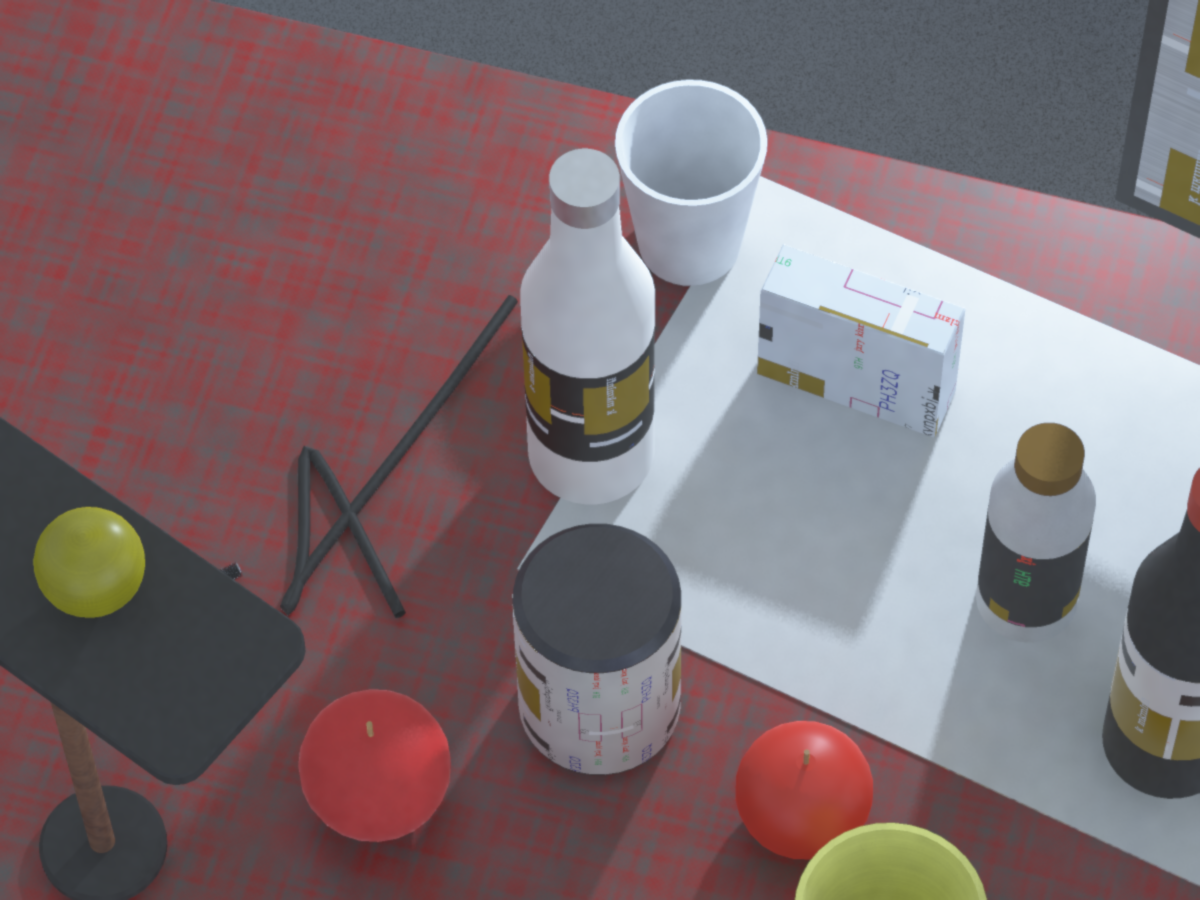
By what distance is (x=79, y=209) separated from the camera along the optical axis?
205.9cm

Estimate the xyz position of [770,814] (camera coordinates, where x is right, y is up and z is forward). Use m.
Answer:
(0.075, -0.160, 1.840)

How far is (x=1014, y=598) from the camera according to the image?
1.898 metres

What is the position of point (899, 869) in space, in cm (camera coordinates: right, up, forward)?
(13.1, -18.3, 182.3)

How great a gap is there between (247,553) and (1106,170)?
4.517 ft

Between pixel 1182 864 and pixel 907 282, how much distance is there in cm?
32.9

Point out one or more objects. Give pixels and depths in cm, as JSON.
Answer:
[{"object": "ball", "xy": [89, 562], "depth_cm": 159.7}, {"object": "can", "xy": [598, 648], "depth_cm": 181.0}]

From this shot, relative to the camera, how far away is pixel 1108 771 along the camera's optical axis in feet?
6.226

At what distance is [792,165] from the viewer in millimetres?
2068

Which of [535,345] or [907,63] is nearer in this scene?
[535,345]

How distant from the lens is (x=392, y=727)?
184.6cm

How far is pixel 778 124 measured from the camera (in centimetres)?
321.9

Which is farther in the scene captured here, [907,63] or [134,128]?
[907,63]

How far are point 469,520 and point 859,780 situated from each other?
0.242 meters

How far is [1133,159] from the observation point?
1.899 meters

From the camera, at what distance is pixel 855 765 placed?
1848 millimetres

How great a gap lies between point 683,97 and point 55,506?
46.3 cm

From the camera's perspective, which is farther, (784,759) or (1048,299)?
(1048,299)
